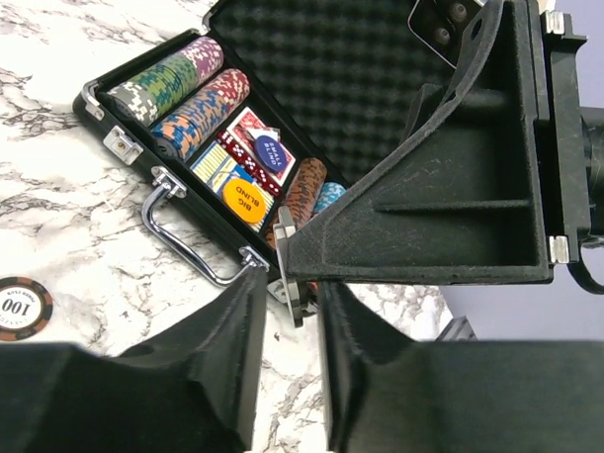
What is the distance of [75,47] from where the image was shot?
14.09 inches

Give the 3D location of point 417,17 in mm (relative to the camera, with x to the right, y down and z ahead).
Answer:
(63, -113, 208)

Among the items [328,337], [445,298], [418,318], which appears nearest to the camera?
[328,337]

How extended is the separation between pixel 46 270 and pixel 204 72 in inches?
9.99

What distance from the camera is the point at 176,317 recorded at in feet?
1.047

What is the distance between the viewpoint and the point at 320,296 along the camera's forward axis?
0.377ft

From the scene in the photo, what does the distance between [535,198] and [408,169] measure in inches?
1.58

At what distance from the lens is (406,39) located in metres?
0.450

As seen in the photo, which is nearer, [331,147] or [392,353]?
[392,353]

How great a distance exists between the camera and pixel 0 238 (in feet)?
0.823

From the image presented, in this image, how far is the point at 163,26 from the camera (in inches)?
18.36

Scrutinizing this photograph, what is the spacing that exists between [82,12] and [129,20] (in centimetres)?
5.5

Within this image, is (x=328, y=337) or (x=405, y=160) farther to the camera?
(x=405, y=160)

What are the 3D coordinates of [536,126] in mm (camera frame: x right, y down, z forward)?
(79, -34, 128)

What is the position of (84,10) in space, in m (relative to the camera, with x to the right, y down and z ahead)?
(-0.215, -0.214, 0.385)

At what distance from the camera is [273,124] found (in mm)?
493

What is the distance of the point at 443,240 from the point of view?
13.0 centimetres

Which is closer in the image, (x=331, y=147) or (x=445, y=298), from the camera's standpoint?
(x=331, y=147)

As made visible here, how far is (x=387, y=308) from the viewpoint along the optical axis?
0.572m

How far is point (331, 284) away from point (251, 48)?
42.8cm

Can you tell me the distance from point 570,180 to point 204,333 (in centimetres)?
12.5

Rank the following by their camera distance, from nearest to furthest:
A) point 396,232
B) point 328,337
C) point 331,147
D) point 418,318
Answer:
point 328,337, point 396,232, point 331,147, point 418,318

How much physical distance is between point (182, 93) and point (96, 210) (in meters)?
0.144
